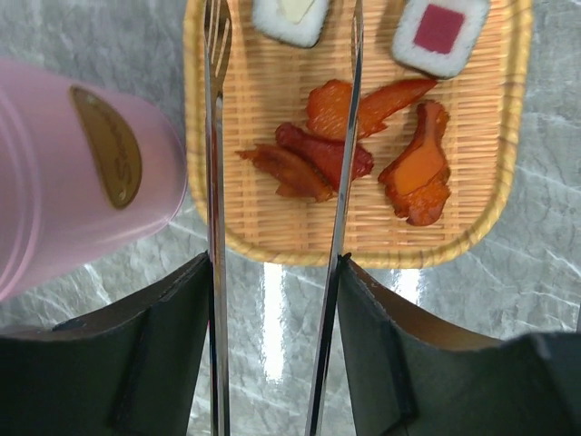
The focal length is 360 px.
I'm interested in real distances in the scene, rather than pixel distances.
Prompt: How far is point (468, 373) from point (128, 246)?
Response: 26.2 centimetres

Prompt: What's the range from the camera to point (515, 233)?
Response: 23.9 centimetres

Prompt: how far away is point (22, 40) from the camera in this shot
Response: 24.4 centimetres

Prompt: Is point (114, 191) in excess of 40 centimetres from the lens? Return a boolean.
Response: False

